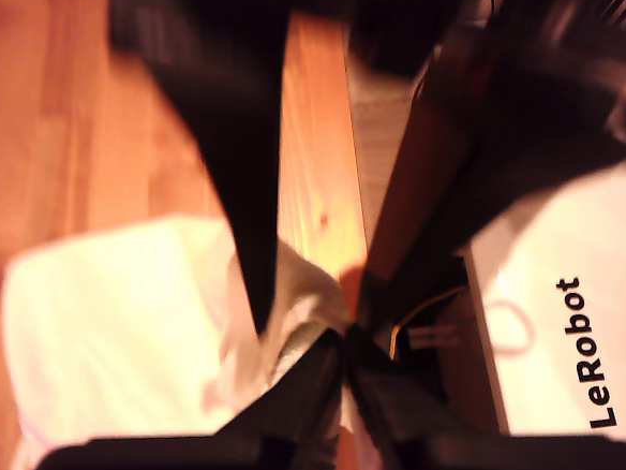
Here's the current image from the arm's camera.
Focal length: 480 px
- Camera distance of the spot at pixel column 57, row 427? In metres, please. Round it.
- Roughly 0.35 m from the viewpoint.
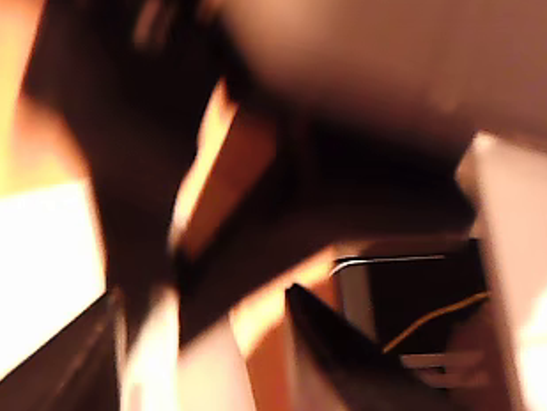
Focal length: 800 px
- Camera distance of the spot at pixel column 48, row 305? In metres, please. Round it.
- Roughly 0.43 m from the viewpoint.
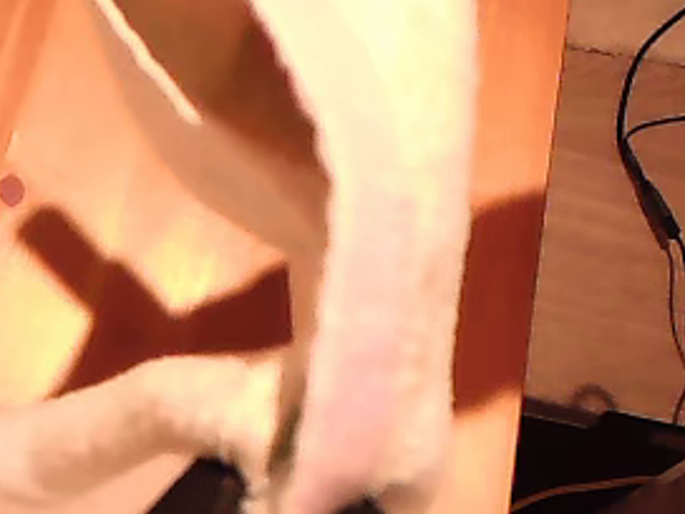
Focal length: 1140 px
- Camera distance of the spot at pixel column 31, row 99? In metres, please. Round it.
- Roughly 0.47 m from the viewpoint.
